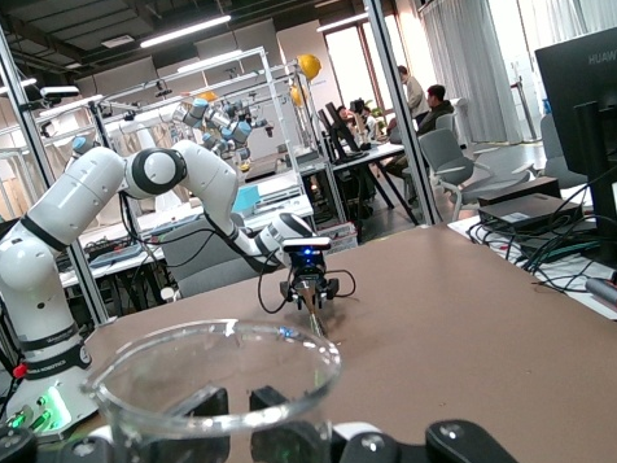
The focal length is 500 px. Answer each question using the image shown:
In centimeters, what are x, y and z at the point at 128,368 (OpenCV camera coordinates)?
(-4.4, 3.4, 12.3)

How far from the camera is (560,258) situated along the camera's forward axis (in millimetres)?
1142

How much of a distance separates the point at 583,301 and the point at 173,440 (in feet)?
3.292

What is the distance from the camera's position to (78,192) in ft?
3.274

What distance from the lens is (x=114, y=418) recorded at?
0.101 meters

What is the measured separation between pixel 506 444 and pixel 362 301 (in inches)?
23.42

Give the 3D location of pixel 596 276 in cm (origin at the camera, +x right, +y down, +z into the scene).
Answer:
(56.3, 8.8, 102.0)

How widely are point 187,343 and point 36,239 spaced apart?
95.5 centimetres

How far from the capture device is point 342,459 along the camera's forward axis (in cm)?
11.0

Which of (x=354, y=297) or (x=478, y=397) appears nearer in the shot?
(x=478, y=397)

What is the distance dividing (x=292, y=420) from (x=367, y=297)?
45.30 inches

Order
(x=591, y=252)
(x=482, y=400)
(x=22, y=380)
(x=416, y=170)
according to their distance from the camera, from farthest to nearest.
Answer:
1. (x=416, y=170)
2. (x=591, y=252)
3. (x=22, y=380)
4. (x=482, y=400)

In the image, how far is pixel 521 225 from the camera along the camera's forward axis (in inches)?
51.74

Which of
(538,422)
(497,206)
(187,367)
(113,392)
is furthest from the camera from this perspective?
(497,206)

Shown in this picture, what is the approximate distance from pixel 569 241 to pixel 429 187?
0.568 metres

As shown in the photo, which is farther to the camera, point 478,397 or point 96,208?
point 96,208

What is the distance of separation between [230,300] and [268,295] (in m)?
0.138

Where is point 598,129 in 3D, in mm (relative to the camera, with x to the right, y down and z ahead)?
(572, -204, 1018)

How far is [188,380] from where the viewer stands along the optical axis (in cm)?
13.8

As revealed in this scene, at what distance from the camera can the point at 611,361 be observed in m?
0.749

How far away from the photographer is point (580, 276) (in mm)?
1035

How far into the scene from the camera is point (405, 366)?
0.887m

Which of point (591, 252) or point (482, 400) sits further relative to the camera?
point (591, 252)
